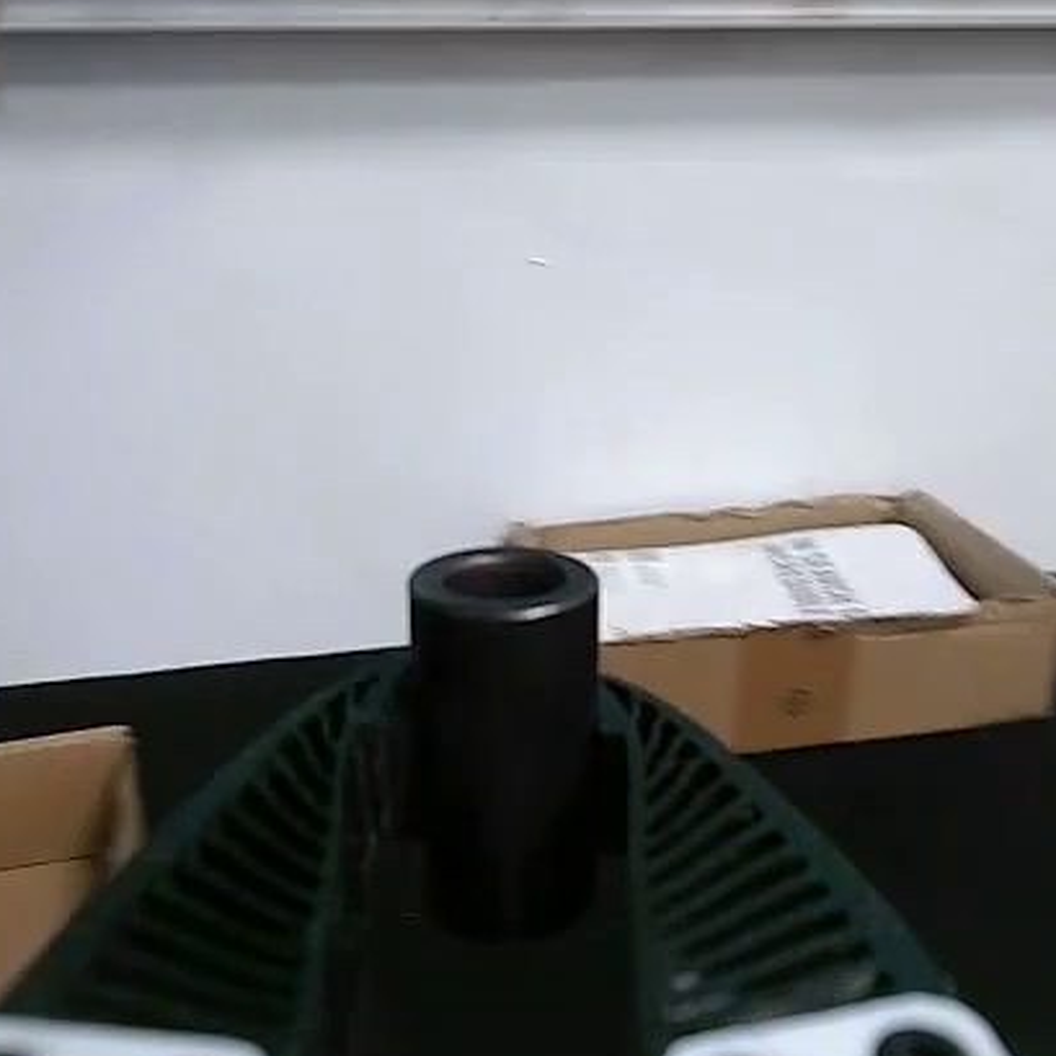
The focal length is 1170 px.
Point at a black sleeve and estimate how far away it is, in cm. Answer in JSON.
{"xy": [499, 633], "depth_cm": 11.5}
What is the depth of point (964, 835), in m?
0.374
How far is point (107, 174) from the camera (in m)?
0.404
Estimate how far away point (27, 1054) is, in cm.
7.3
